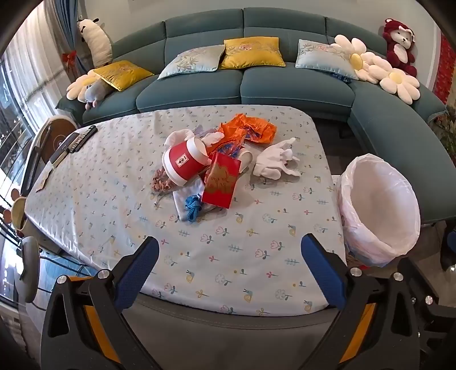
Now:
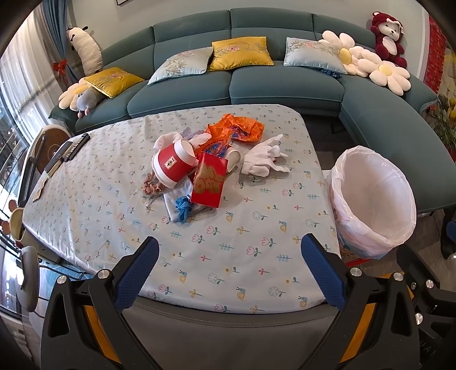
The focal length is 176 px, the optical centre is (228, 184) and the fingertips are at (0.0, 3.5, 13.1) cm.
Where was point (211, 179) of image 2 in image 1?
[223, 179]
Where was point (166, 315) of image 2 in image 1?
[170, 314]
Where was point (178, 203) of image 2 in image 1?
[188, 202]
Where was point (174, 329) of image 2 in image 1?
[178, 328]
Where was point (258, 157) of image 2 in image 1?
[271, 160]
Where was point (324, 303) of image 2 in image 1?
[328, 308]
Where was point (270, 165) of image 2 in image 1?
[281, 168]
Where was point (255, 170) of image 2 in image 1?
[267, 172]
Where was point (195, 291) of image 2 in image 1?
[202, 292]
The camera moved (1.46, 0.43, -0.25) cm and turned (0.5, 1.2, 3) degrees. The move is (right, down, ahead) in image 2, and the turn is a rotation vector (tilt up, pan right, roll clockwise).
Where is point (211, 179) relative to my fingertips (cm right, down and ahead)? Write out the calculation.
In image 1: (223, 179)
Lens distortion: small
Without the rotation = (223, 179) rotated by (-0.5, -1.2, -3) degrees = (219, 181)
Shift in x = 219 - 211 = 8 px, too small to triangulate
Estimated depth ≈ 31.0 cm
Right of the camera = (x - centre x) × depth / focal length = (211 - 228) × 31.0 / 176 = -3.0 cm
Down from the camera = (y - centre y) × depth / focal length = (179 - 184) × 31.0 / 176 = -0.9 cm
From the fingertips = (right, down, depth) - fingertips = (-3.0, -0.9, 31.0) - (0.0, 3.5, 13.1) = (-3.0, -4.4, 17.9) cm
Between the fingers? no
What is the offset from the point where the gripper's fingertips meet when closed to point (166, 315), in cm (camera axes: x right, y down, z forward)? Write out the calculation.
In image 1: (170, 314)
Lens distortion: too large to triangulate
Estimated depth ≈ 20.8 cm
Right of the camera ≈ -9.9 cm
Down from the camera ≈ 20.8 cm
From the fingertips = (right, down, depth) - fingertips = (-9.9, 20.8, 20.8) - (0.0, 3.5, 13.1) = (-9.9, 17.3, 7.7) cm
Between the fingers? no
